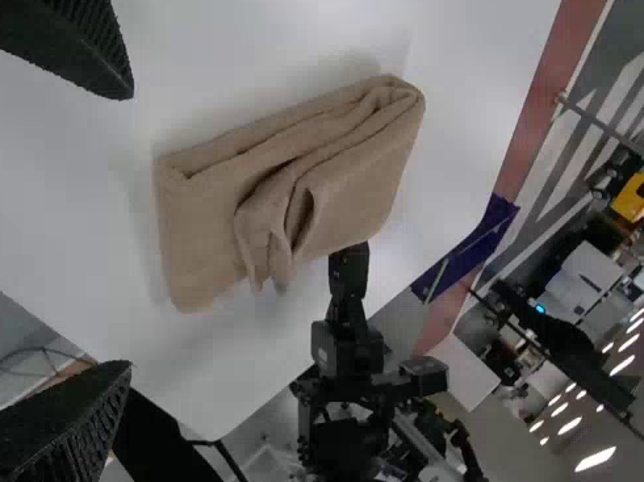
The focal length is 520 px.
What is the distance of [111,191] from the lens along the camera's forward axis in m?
0.326

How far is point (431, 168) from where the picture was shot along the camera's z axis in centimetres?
63.5

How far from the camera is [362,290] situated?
0.559 metres

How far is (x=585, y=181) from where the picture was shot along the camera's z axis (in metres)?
6.028

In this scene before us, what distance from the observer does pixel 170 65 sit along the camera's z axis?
29.2 cm

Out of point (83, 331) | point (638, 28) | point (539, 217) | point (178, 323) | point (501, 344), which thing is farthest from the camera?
point (501, 344)

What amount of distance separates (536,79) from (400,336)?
9.221 feet

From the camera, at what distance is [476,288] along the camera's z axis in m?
6.031

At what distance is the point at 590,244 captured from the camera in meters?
7.807

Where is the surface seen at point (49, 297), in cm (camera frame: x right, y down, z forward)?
(-18.5, 3.8, 35.5)

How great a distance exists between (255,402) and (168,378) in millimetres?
268

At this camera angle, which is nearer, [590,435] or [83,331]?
[83,331]

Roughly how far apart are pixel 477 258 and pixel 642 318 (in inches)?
337.18

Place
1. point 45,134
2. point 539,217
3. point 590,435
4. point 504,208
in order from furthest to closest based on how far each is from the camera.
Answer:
point 590,435 > point 539,217 > point 504,208 > point 45,134

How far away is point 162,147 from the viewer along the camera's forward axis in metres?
0.330

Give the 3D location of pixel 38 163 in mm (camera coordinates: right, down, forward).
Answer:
(-153, -42, 281)

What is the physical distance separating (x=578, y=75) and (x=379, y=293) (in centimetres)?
330.4

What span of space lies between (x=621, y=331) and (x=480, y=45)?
34.277 ft

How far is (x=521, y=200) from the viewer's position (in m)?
4.693

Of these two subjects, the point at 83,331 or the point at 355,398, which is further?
the point at 355,398

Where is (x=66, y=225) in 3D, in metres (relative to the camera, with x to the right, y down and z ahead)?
(-0.158, -0.010, 0.322)

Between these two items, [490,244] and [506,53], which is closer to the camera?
[506,53]

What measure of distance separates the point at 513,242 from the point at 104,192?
5.782 metres
